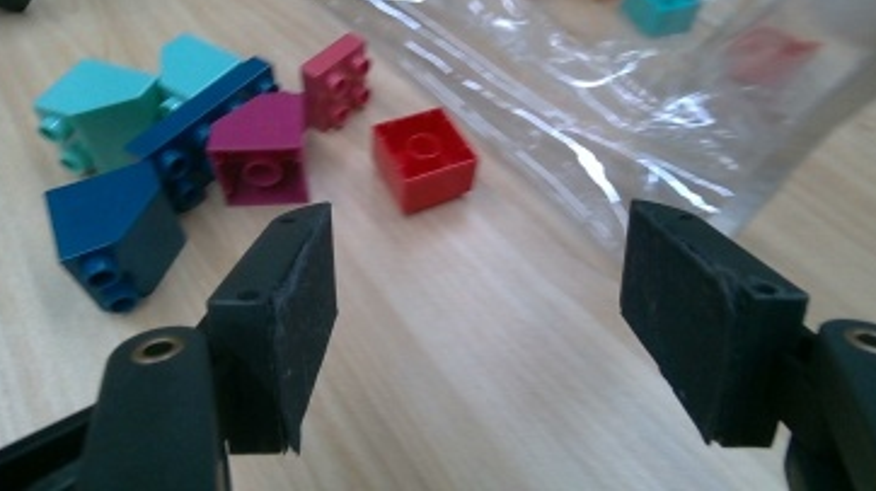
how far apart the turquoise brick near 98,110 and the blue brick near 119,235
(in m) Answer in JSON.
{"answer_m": 0.059}
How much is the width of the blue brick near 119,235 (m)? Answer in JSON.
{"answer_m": 0.036}
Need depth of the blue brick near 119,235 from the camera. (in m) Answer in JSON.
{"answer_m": 0.153}
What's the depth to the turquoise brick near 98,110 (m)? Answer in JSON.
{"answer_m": 0.184}
